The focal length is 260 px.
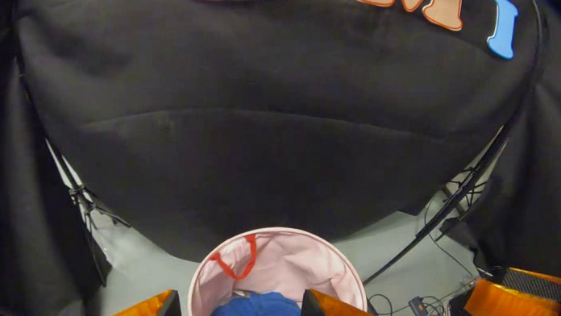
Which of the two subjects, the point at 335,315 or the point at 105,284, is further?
the point at 105,284

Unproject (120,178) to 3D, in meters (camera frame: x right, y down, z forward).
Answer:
(-0.421, 0.050, 0.586)

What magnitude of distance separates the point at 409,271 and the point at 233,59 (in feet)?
3.957

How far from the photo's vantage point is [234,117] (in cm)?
54.7

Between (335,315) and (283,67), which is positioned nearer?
(335,315)

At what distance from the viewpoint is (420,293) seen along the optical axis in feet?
3.114

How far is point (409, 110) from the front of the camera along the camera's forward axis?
56.6cm

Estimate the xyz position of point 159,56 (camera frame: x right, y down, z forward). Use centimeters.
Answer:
(-22.4, -23.6, 43.4)

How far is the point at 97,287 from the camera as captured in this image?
76.2cm

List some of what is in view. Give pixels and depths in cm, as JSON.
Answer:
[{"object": "floor", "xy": [146, 277], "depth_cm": 90.2}, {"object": "pink laundry hamper", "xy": [291, 257], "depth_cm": 59.4}, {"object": "red handle", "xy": [243, 261], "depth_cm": 54.4}]

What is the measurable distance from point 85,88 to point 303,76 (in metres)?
0.462

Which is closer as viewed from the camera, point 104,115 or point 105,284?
point 104,115

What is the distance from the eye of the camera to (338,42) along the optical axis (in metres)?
0.468

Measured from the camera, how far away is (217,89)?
1.661ft

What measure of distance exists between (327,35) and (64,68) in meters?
0.543

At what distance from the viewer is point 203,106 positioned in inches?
20.63

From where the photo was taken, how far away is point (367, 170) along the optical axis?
66.6cm

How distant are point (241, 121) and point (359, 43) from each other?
0.323 m
